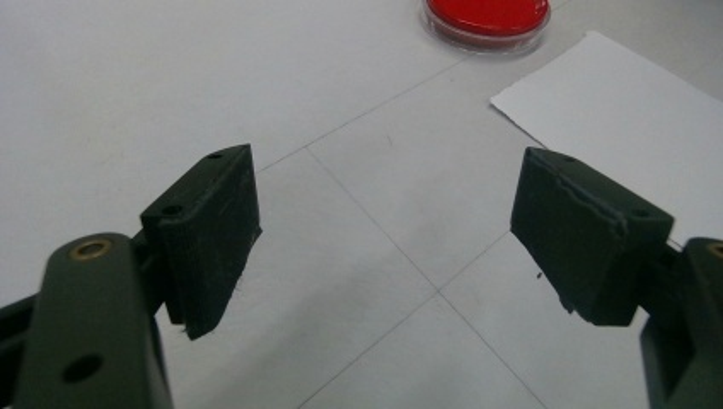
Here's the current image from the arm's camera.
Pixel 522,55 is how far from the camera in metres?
0.224 meters
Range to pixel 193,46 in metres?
0.220 meters
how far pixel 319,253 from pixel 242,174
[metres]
0.060 meters
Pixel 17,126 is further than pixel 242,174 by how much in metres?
0.082 meters
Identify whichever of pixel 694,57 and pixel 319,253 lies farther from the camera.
pixel 694,57
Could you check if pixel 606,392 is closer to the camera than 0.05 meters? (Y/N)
N
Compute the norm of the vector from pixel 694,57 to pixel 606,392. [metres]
0.222 meters
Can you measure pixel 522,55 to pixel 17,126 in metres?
0.276 meters
